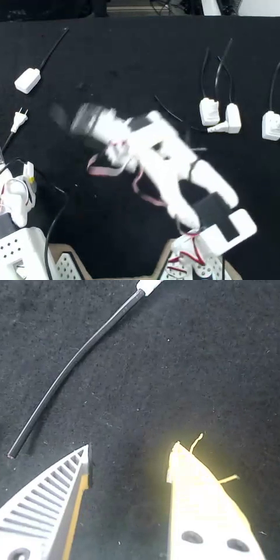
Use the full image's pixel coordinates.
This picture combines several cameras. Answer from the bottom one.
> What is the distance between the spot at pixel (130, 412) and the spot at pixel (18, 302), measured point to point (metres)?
about 0.106m
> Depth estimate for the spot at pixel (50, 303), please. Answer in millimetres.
about 172mm
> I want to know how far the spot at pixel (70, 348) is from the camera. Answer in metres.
about 0.167m
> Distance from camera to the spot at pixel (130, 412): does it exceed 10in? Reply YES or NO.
NO
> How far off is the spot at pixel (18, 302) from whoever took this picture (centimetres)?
about 17.2cm
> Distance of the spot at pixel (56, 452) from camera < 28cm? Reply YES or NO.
YES
